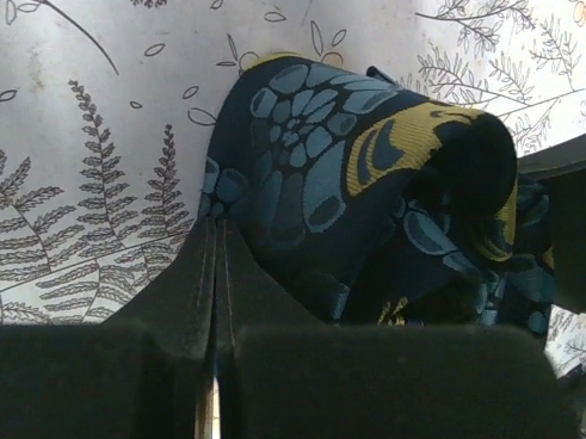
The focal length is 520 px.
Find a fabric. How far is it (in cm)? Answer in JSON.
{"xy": [383, 208], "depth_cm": 10.2}
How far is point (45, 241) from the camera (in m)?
0.129
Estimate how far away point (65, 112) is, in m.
0.123
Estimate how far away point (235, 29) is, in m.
0.141
